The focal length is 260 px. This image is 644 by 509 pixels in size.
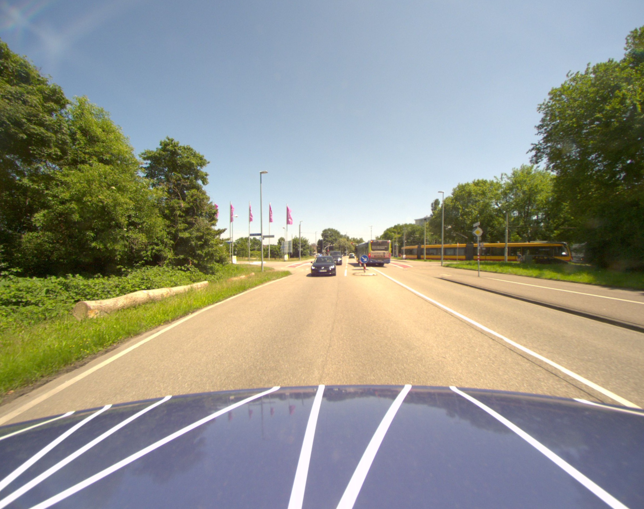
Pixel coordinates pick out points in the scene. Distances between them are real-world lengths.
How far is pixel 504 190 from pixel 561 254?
19793mm

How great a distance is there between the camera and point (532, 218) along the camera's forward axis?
47663 millimetres

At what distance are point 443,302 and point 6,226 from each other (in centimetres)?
2128

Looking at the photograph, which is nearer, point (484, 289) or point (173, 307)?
point (173, 307)

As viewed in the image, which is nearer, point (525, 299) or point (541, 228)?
point (525, 299)

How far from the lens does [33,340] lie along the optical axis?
5.16 metres

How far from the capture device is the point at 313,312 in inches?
292

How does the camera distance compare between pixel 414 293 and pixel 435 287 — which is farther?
pixel 435 287

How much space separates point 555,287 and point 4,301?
1887 centimetres

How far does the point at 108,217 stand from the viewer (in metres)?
10.8

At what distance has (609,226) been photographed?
1822 cm

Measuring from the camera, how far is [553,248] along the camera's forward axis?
38780 mm

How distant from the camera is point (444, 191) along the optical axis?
1155 inches

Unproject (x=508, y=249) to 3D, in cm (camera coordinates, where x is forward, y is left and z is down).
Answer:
(4207, -3073, -70)

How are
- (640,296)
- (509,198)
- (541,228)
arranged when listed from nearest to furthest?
(640,296) → (541,228) → (509,198)

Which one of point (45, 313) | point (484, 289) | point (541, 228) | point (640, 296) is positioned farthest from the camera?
point (541, 228)

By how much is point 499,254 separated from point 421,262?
14315mm

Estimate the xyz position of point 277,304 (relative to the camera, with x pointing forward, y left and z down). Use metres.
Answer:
(8.70, 1.53, 1.72)

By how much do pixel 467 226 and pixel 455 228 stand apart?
1014 cm

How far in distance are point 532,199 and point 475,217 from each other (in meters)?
10.7

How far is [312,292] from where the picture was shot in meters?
11.2

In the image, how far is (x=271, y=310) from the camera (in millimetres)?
7740

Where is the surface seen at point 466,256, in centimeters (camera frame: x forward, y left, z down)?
(4620, -2609, 37)
